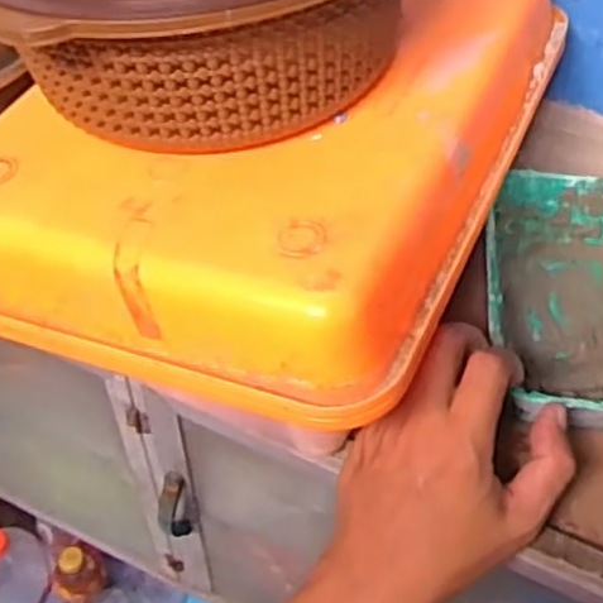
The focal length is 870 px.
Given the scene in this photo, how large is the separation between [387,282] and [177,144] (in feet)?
0.403

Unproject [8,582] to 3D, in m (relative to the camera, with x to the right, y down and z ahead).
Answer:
(-0.377, 0.361, 1.139)

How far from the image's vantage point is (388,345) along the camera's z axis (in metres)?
0.370

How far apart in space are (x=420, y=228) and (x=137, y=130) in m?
0.140

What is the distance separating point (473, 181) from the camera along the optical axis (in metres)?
0.438

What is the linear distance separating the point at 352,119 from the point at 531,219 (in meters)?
0.180

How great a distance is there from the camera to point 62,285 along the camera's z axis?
0.400m

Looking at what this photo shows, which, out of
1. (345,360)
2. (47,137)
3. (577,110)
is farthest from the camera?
(577,110)

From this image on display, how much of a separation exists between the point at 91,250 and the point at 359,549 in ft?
0.615

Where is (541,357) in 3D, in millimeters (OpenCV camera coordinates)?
(140, 32, 504)

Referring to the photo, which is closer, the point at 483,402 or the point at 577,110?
the point at 483,402

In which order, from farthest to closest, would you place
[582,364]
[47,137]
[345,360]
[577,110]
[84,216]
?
1. [577,110]
2. [582,364]
3. [47,137]
4. [84,216]
5. [345,360]

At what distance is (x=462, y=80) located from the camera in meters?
0.439

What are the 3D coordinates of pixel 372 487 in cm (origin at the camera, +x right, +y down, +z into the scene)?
(3.4, 8.9, 41.7)

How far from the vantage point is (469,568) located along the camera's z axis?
407 millimetres

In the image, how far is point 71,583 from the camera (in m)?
1.095

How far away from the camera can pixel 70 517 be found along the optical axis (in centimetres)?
77.9

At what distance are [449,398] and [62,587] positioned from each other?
0.839 metres

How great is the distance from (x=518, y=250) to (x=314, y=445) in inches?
8.26

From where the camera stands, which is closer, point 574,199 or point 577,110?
point 574,199

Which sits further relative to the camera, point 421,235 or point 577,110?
point 577,110

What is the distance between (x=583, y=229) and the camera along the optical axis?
55.4 cm

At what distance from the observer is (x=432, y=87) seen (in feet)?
1.434
